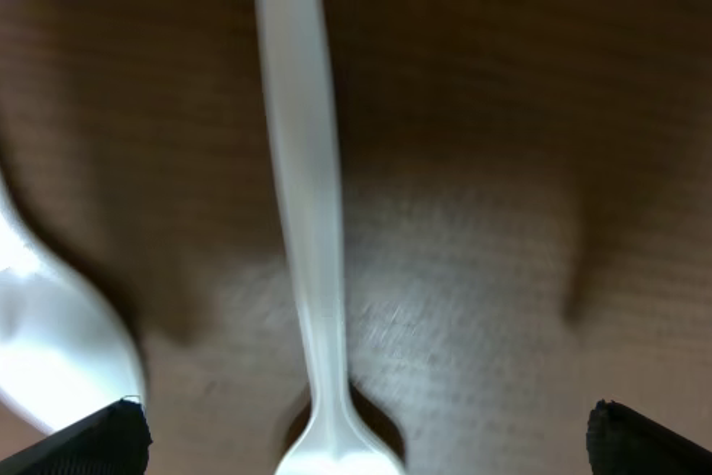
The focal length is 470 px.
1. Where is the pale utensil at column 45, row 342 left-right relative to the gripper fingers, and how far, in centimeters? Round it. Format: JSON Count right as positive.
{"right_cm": -7}
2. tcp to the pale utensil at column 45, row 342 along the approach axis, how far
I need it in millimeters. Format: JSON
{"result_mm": 16}
